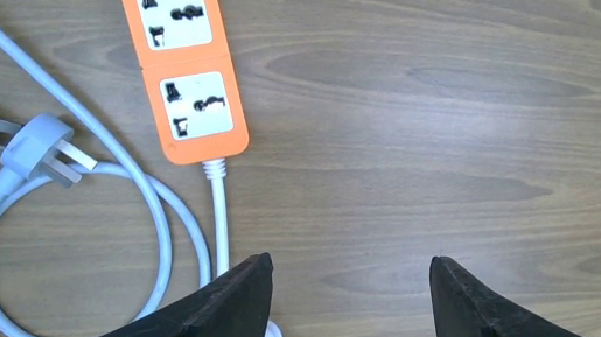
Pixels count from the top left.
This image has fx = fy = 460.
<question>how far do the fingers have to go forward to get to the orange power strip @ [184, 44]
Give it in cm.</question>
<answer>Around 14.7 cm.</answer>
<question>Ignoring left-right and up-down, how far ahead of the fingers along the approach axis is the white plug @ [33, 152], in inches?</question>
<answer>Around 3.7 in.</answer>
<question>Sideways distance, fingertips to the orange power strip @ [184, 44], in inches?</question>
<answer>3.7 in to the left.</answer>
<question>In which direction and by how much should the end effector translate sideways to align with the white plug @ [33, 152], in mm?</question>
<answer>169 mm to the left.</answer>
